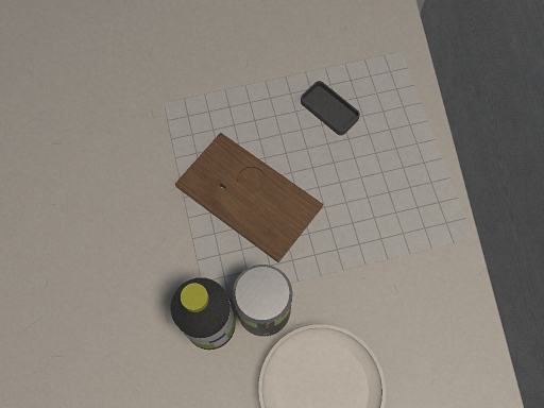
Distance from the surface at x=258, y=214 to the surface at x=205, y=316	22.8 cm
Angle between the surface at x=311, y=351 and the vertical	90 deg
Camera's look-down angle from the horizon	69 deg
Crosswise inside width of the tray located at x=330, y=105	4.2 cm
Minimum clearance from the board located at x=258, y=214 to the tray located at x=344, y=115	11.2 cm
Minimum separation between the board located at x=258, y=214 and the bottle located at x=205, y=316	9.1 cm
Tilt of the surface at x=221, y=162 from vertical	90 deg
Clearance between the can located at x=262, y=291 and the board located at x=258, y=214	3.3 cm
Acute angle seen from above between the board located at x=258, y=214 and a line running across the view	38 deg
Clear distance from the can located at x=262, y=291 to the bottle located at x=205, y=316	0.4 cm
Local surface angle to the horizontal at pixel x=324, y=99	1 deg
